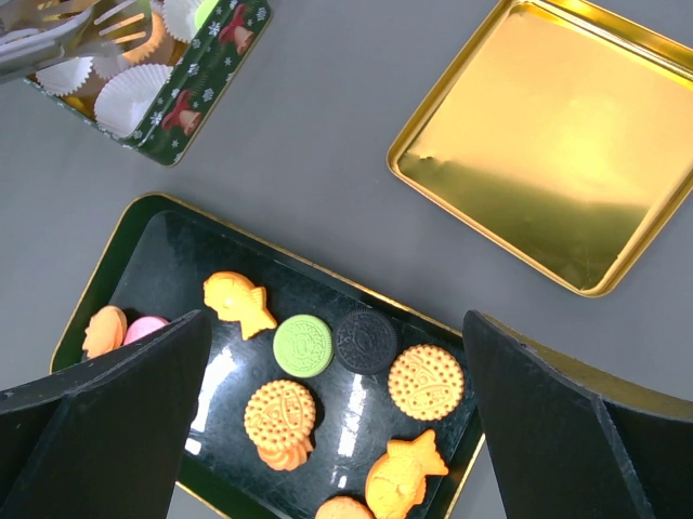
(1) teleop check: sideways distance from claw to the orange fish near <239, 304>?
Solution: 7.3 cm left, roughly.
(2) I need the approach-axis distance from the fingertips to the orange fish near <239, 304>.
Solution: Approx. 9.5 cm.
